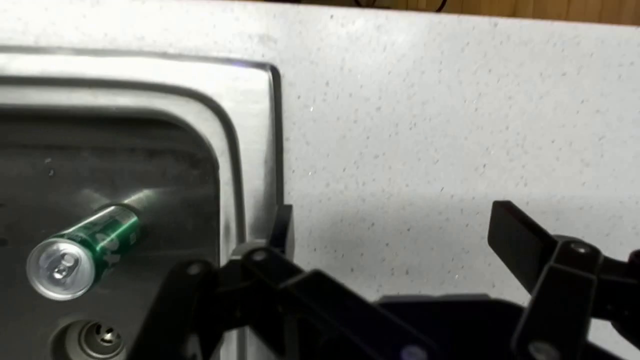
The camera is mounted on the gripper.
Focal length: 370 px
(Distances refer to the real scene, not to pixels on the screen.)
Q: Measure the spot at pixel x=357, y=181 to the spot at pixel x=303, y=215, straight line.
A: 5.0 centimeters
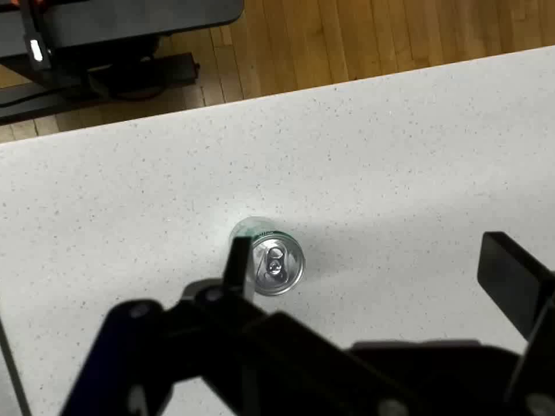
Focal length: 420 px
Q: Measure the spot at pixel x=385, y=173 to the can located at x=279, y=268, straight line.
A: 19.2 centimeters
